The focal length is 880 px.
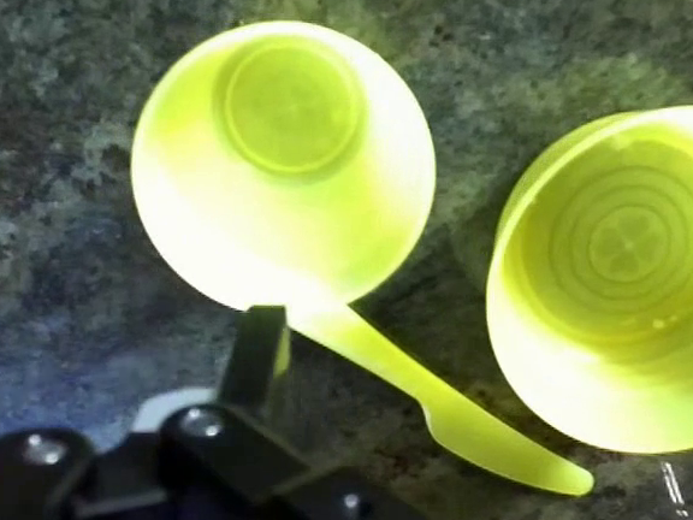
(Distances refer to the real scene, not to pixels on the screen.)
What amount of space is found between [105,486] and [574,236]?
0.24 metres

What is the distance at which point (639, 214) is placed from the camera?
31.5 centimetres

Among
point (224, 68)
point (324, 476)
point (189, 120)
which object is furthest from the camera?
point (224, 68)

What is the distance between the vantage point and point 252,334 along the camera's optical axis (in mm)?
143

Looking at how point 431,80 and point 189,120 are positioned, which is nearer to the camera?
point 189,120

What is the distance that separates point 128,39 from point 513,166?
0.455ft

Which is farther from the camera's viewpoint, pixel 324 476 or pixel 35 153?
pixel 35 153

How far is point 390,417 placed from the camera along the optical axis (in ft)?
1.15

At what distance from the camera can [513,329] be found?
31.1cm

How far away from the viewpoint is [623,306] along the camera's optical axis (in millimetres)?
329

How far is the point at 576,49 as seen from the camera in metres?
0.30

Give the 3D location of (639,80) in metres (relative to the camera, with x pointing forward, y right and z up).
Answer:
(0.303, 0.101, 0.062)

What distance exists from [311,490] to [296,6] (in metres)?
0.22

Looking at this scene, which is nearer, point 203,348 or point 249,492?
point 249,492

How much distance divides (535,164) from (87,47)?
6.14 inches

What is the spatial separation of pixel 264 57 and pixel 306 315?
9.6 centimetres

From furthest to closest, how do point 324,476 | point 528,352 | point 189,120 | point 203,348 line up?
point 203,348 > point 528,352 > point 189,120 > point 324,476

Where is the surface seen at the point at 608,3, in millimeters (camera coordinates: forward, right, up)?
(293, 87, 86)

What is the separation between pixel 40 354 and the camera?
33.3 centimetres

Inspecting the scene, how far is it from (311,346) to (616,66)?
0.490 ft

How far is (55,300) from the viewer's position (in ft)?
1.07

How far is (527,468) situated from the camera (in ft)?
1.17

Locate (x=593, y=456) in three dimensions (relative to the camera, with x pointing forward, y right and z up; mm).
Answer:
(359, 101, -80)
